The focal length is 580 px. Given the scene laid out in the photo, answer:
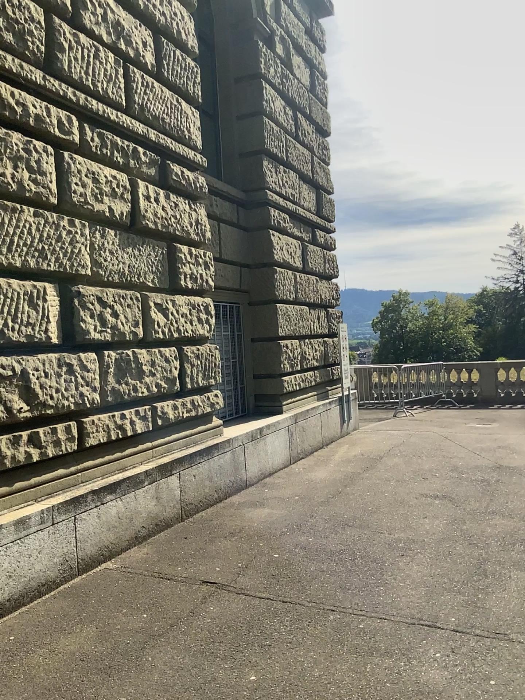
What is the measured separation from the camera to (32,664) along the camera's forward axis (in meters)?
2.90

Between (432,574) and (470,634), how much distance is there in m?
0.74

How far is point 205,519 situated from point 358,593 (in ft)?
5.84

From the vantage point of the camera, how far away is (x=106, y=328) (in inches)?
186

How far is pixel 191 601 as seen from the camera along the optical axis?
353cm

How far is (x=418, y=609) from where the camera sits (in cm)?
334

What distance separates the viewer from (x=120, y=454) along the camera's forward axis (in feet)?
15.6

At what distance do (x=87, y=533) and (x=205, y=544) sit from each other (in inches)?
34.9

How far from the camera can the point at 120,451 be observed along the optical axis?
4.78 meters

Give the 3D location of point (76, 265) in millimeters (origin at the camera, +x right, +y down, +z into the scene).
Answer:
(-1406, -587, 4434)

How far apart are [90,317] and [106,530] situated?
63.5 inches

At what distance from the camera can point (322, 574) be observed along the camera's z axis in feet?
12.6

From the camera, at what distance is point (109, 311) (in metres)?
4.76

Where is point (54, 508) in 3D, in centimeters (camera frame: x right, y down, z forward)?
(-139, 112, 392)

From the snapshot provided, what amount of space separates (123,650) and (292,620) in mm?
930

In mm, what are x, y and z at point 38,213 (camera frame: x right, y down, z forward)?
(-1566, -906, 4090)

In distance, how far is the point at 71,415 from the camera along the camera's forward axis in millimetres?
4254
